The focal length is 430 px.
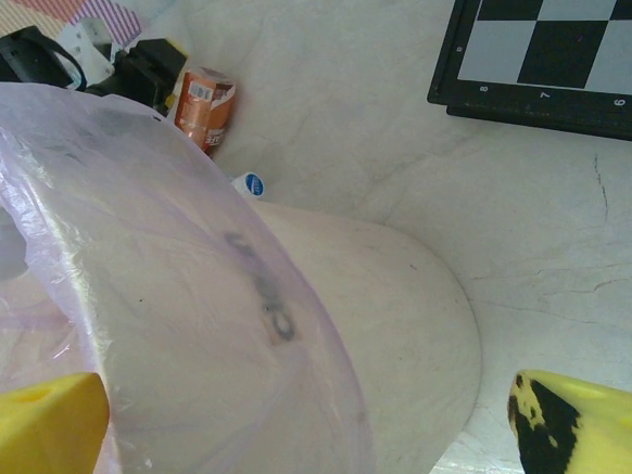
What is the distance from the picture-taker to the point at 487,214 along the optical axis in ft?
1.097

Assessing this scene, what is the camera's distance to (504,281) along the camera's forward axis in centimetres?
32.6

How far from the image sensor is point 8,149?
4.72 inches

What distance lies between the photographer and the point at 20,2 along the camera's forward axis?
58.6 cm

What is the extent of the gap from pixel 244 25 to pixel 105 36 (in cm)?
16.4

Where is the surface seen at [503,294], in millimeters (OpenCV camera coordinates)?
(141, 43, 326)

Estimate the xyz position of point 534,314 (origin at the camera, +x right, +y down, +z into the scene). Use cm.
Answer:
(15.8, 5.6, 31.2)

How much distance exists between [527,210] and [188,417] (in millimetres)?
289

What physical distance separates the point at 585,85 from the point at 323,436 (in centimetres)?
25.4

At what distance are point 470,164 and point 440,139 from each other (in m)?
0.034

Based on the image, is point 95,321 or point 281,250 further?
point 281,250

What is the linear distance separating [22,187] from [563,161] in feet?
1.049

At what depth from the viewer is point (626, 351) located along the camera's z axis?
280 millimetres

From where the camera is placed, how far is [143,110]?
179mm

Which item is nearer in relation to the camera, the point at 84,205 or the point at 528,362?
the point at 84,205

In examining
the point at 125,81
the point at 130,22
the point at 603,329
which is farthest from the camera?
the point at 130,22

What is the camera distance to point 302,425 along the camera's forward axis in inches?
5.50

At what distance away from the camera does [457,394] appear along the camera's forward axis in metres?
0.283

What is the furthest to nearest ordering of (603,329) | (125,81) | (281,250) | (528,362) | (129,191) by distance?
(125,81) > (528,362) > (603,329) > (281,250) > (129,191)

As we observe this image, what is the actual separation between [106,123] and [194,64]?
459mm

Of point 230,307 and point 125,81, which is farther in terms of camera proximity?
point 125,81

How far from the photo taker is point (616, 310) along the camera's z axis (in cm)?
28.3

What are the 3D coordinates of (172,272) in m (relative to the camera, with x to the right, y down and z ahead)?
(-0.042, 0.011, 0.124)
